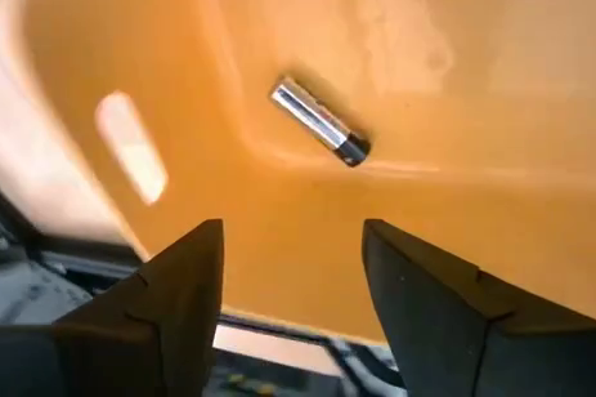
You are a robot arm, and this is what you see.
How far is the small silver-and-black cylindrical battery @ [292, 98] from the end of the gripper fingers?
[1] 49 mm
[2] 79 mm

[2] 79 mm

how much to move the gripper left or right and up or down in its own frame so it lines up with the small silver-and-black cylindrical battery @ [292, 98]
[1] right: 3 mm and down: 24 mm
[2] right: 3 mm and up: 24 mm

[2] right: 3 mm and up: 24 mm

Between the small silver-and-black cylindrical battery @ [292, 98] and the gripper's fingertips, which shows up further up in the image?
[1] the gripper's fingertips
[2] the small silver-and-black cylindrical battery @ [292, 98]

[2] the small silver-and-black cylindrical battery @ [292, 98]

